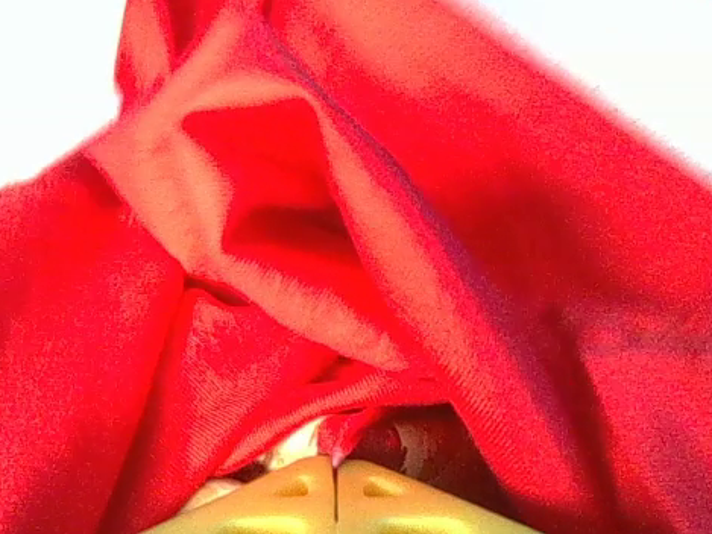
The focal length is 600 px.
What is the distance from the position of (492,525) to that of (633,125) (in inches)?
13.94

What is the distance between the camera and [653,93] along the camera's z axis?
0.38 m

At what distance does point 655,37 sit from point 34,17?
0.42m

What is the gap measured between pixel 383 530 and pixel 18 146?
0.36 meters

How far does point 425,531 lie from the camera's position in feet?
0.23

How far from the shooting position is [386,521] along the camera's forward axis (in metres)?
0.07

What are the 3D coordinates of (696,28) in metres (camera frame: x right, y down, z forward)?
(0.228, -0.161, 0.407)

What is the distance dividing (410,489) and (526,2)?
0.41m

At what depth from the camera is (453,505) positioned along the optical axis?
7.4 cm

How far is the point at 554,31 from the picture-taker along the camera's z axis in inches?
15.77

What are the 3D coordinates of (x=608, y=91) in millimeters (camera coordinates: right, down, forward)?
(158, -110, 380)

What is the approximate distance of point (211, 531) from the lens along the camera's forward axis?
2.69 inches

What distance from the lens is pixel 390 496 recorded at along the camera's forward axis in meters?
0.08

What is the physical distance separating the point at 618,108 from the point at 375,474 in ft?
1.17

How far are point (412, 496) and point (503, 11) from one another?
1.307 feet

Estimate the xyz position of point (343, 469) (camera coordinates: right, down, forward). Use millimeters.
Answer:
(-2, 29, 85)

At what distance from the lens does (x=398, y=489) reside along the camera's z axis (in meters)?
0.08

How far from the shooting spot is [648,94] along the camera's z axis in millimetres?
380
